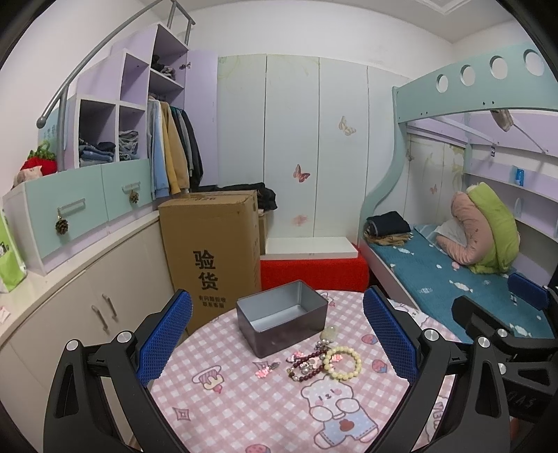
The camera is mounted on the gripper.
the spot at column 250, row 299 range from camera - 15.3in
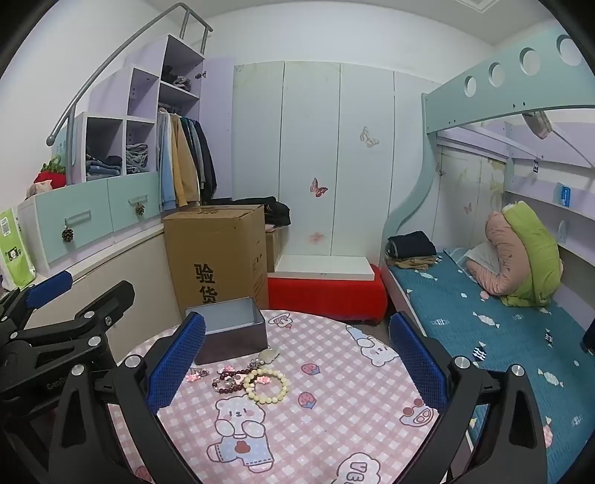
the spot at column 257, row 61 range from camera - 50.0in
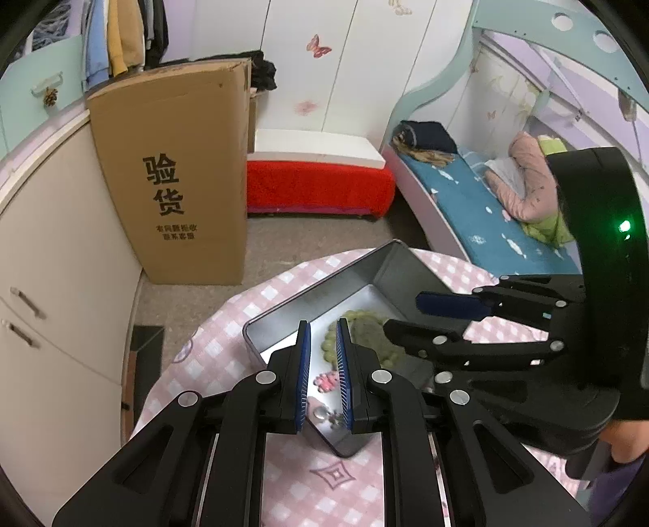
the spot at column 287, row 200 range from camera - 46.5in
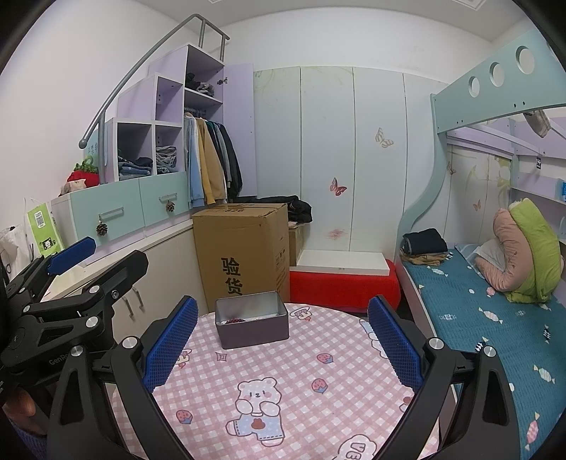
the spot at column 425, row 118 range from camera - 47.6in
